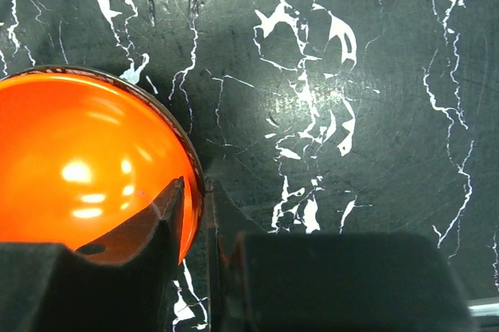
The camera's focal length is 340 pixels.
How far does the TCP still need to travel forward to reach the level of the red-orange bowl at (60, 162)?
The red-orange bowl at (60, 162) is 2.0 cm ahead.

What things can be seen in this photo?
A bowl, a marbled surface and gripper fingers.

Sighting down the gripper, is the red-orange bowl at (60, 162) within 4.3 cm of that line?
No

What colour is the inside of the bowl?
The inside of the bowl is orange.

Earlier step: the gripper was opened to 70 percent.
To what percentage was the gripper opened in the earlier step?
70 percent

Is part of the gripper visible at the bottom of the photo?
Yes, part of the gripper is visible there.

